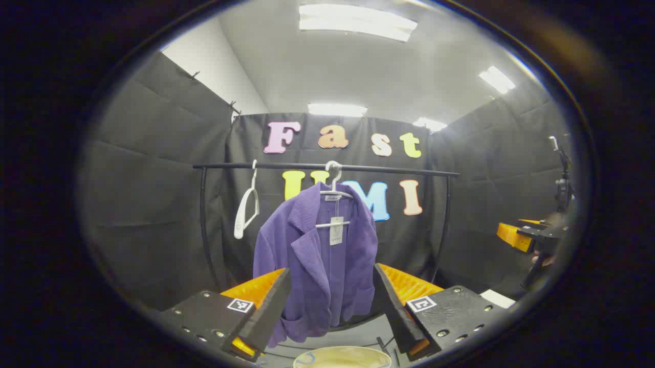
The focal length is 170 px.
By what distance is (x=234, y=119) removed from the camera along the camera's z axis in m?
1.224

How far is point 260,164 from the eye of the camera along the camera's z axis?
476mm

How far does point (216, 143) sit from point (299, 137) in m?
0.714

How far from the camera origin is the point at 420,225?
3.649 feet

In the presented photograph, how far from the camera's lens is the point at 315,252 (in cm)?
34.4

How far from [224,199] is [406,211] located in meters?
1.391

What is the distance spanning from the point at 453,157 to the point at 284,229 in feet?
4.046

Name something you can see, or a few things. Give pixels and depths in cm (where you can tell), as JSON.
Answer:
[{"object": "empty white hanger", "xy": [246, 207]}, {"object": "purple jacket", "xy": [317, 260], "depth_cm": 33.8}, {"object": "laundry hamper", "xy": [342, 357]}, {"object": "black rail", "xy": [399, 170]}]

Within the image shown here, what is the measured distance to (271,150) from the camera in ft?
4.072

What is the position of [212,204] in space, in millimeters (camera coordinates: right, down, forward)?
(-843, 142, 968)

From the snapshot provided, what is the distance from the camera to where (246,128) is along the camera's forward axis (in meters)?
1.225

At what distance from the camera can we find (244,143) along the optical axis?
121.5 centimetres

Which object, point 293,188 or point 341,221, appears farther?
point 293,188

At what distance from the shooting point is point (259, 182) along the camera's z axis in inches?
45.29

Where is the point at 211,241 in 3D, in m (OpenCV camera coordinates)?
(-0.828, 0.437, 0.887)

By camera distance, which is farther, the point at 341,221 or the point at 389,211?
the point at 389,211

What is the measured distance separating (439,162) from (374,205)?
0.607m

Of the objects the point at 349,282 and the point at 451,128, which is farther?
the point at 451,128
